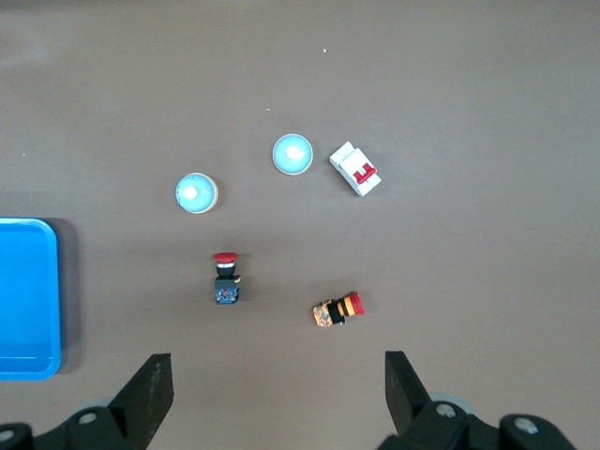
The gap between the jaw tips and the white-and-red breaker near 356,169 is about 391 mm.
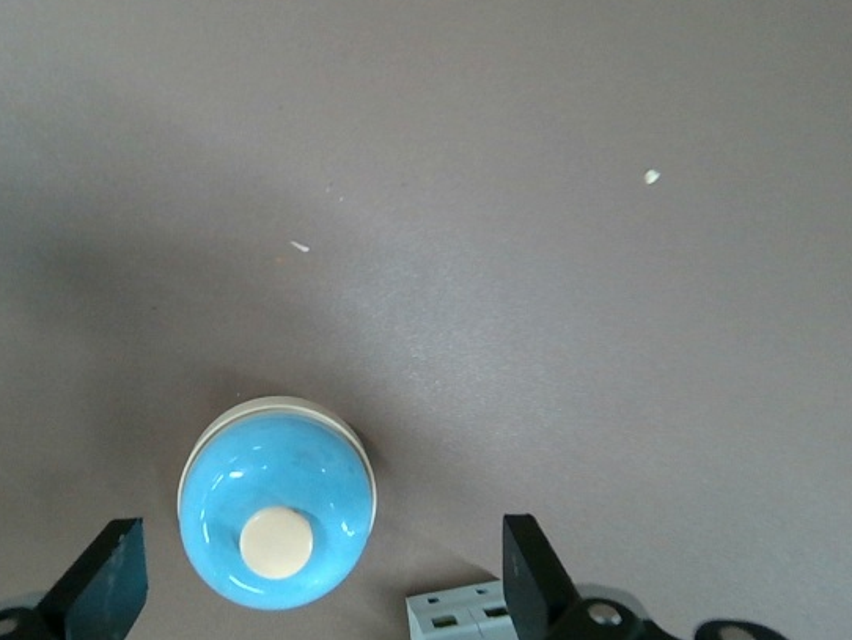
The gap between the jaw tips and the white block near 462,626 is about 62 mm.
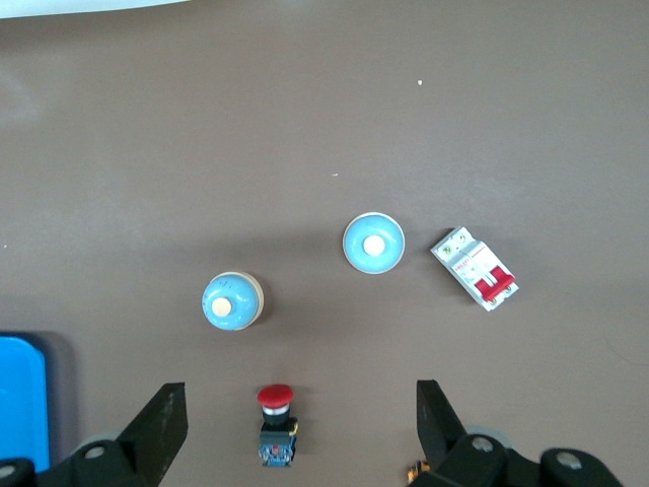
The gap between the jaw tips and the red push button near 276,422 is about 280 mm.
